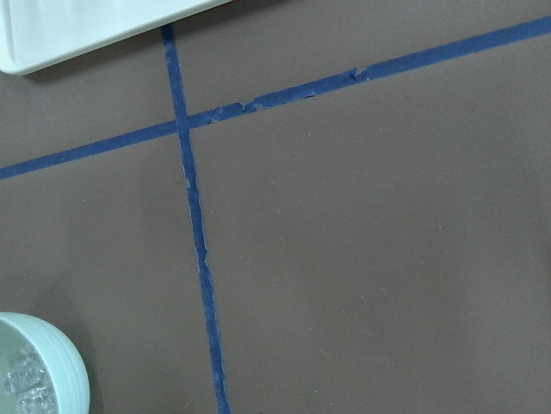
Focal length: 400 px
The 3D distance between pixel [112, 272] and pixel [108, 378] comes to 0.084 m.
Pixel [83, 152] lies at a distance from pixel [514, 113] of about 0.315 m.
The depth of pixel [112, 272] is 0.317 m.
The difference in camera distance, pixel [108, 378] minus pixel [514, 113], is 0.078 m.
Along the optical axis, pixel [83, 152] is offset behind pixel [513, 296] by 0.093 m.
Looking through the camera, pixel [201, 356] is about 0.293 m away.
The image puts pixel [44, 247] at a depth of 0.338 m.
Straight-line distance, pixel [201, 356] to pixel [44, 247]: 0.167 m.
